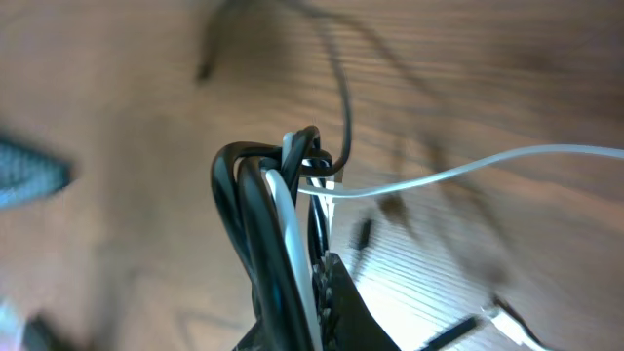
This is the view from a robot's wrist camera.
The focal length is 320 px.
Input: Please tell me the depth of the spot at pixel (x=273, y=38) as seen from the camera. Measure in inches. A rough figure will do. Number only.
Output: 12
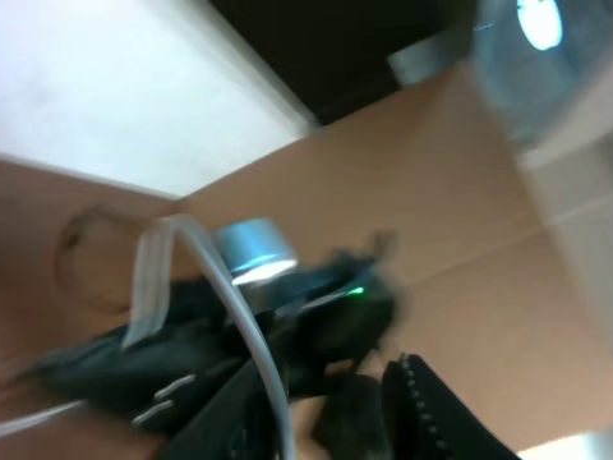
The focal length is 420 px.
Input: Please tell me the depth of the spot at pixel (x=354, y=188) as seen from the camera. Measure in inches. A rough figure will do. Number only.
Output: 37
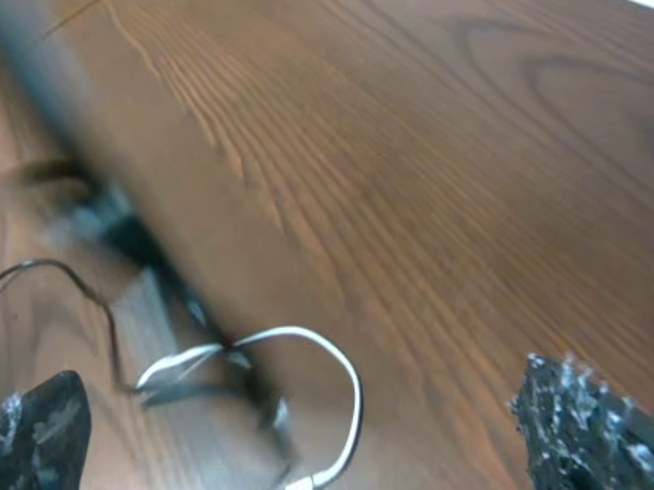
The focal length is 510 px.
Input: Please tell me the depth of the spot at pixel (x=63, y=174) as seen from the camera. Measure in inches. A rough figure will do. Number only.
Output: 22
